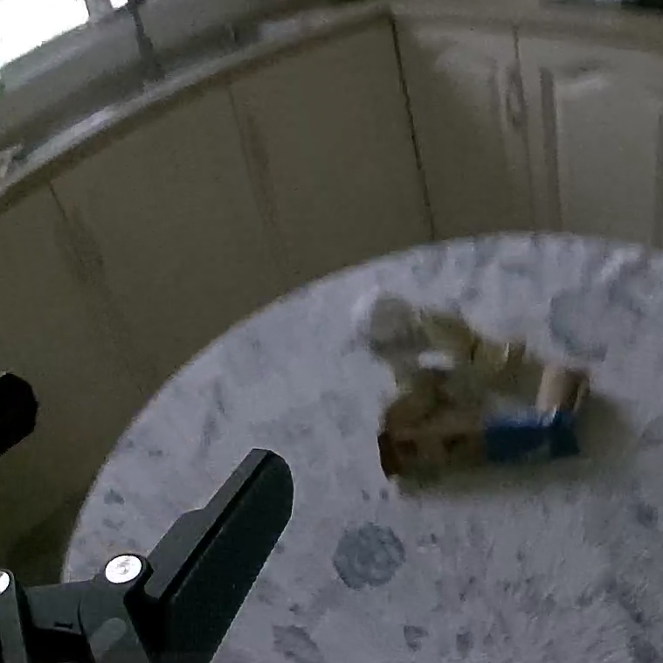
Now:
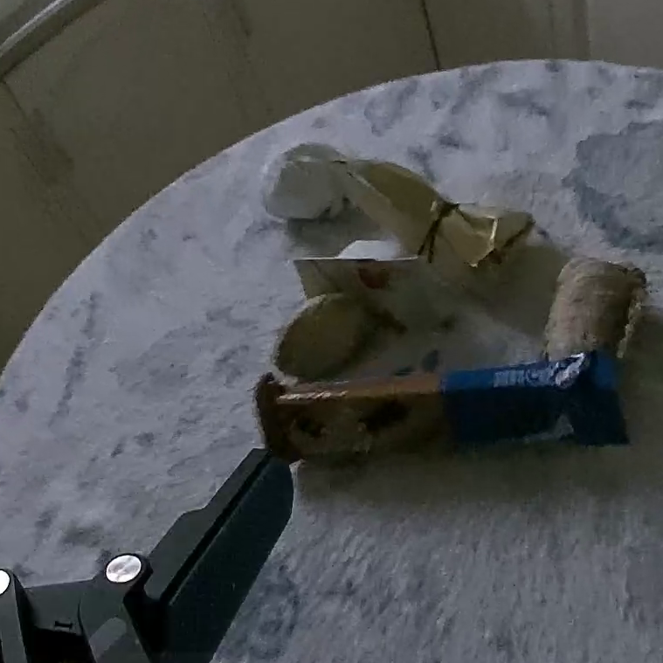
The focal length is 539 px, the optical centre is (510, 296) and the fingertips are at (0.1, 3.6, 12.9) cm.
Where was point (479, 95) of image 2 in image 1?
[488, 263]
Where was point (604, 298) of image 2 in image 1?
[566, 381]
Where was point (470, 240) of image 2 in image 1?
[493, 355]
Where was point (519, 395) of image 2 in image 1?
[524, 430]
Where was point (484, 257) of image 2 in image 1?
[501, 365]
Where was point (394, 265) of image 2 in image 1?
[450, 369]
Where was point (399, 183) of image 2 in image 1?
[446, 320]
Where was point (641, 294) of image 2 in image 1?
[586, 382]
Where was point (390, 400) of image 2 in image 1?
[454, 434]
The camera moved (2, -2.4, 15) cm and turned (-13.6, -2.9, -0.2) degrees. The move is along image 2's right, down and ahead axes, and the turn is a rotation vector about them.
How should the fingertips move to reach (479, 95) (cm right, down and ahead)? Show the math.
Match in image 1: (488, 263)
Lens distortion: small
With the camera's turn undone = (488, 263) rotated by (13.6, 2.9, 0.2) degrees = (515, 130)
Shift in x = 515 − 479 = 36 px
Pixels from centre = 515 − 510 = 5 px
Depth = (focal length × move right − pixels from centre × move ahead) / shift = (539 × 2 − 5 × 15) / 36 = (1078 − 75) / 36 = 1003 / 36 = 27.9 cm
Right of the camera ≈ -1.7 cm
Down from the camera ≈ -10.9 cm
Offset = (right, down, depth) − fingertips = (-1.7, -10.9, 27.9) − (0.1, 3.6, 12.9) = (-1.8, -14.5, 15.0) cm
Between the fingers? no
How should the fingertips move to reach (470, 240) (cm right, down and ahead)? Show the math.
Match in image 1: (493, 355)
Lens distortion: small
With the camera's turn undone = (493, 355) rotated by (13.6, 2.9, 0.2) degrees = (520, 226)
Shift in x = 520 − 470 = 50 px
Pixels from centre = 520 − 510 = 10 px
Depth = (focal length × move right − pixels from centre × move ahead) / shift = (539 × 2 − 10 × 15) / 50 = (1078 − 150) / 50 = 928 / 50 = 18.6 cm
Right of the camera = (x − centre x) × depth / focal length = (470 − 510) × 18.6 / 539 = -1.4 cm
Down from the camera = (y − centre y) × depth / focal length = (240 − 296) × 18.6 / 539 = -1.9 cm
Offset = (right, down, depth) − fingertips = (-1.4, -1.9, 18.6) − (0.1, 3.6, 12.9) = (-1.5, -5.5, 5.7) cm
Between the fingers? no
